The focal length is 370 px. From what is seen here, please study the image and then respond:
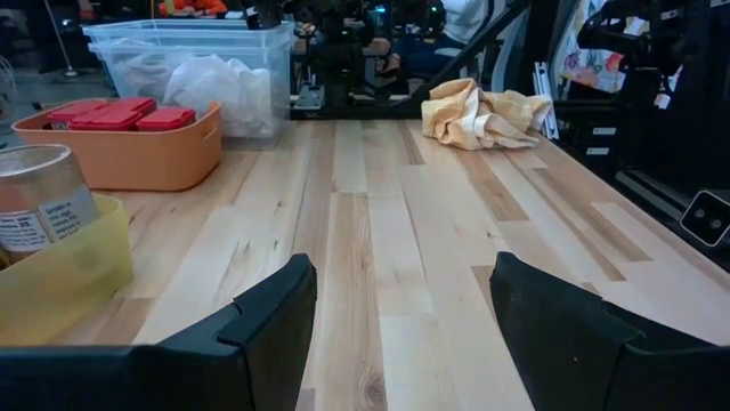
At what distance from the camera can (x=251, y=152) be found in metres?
0.57

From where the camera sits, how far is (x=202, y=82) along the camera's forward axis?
0.53 m

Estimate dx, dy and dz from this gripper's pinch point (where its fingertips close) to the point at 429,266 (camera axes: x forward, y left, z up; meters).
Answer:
(0.232, -0.046, -0.034)

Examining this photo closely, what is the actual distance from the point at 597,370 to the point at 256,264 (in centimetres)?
31.2

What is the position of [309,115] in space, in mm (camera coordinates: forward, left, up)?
(722, 115, 183)

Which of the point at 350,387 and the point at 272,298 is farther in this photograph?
the point at 350,387

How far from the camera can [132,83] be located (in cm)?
53.3

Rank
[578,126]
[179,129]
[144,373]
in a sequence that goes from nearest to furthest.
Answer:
[144,373]
[179,129]
[578,126]

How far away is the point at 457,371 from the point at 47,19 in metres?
5.84

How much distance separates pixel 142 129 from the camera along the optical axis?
0.42 metres

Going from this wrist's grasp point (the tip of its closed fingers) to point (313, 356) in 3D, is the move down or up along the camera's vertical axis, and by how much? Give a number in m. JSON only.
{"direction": "down", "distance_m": 0.083}

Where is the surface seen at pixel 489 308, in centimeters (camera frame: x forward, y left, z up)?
(29.7, -9.8, -8.0)

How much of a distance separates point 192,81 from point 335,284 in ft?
1.30

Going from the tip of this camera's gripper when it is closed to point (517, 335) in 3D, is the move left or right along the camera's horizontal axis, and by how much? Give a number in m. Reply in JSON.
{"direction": "right", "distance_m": 0.026}

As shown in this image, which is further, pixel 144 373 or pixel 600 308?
pixel 600 308

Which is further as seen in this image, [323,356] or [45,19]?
[45,19]

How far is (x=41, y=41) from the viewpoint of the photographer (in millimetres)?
4261

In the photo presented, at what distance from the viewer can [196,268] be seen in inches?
13.11

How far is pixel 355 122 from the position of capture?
70.4 cm

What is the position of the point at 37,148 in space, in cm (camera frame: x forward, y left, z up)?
(27.1, 24.6, 4.5)

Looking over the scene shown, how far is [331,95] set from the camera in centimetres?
71.2

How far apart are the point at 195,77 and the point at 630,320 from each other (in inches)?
23.07

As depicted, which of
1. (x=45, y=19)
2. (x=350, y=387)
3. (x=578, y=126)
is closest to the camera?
(x=350, y=387)

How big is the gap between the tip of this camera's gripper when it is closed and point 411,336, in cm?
18.0

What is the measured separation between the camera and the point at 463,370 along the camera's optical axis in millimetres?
248

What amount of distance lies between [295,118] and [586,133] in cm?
59.0

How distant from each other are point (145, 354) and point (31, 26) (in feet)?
19.69
